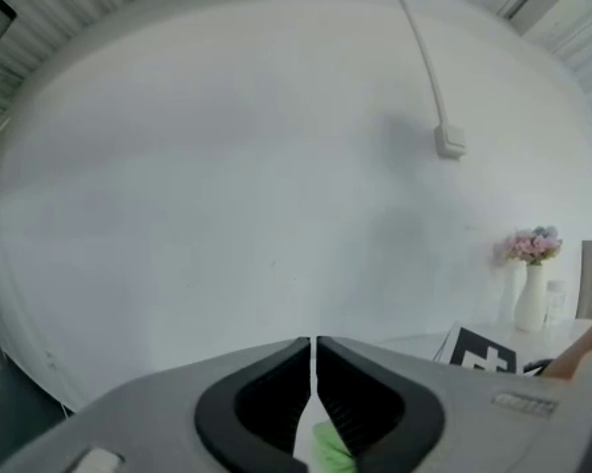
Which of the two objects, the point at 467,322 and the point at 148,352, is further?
the point at 148,352

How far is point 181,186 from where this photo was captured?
0.542 meters

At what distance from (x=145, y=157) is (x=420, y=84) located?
0.946m

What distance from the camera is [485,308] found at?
464 mm

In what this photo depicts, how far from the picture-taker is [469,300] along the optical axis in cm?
47.1

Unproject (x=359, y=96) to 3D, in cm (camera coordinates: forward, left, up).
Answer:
(52.1, -18.4, 43.2)

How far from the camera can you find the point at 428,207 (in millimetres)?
495

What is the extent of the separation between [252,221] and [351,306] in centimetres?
34.2

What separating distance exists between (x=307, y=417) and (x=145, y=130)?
41.23 inches

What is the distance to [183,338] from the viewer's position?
0.520 meters

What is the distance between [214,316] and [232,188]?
35.6 centimetres

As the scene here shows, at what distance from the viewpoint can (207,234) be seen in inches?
20.87

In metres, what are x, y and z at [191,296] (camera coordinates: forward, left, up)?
(0.525, 0.295, -0.168)

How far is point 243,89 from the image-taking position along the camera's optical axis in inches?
21.45

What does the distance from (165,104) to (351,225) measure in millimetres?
737

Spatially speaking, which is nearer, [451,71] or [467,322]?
[467,322]

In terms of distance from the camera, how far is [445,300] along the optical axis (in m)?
0.477

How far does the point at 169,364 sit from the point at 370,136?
3.035ft

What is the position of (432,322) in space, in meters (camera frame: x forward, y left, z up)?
(0.475, -0.390, -0.251)

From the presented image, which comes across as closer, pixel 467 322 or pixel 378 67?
pixel 467 322

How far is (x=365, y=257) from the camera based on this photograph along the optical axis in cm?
50.0
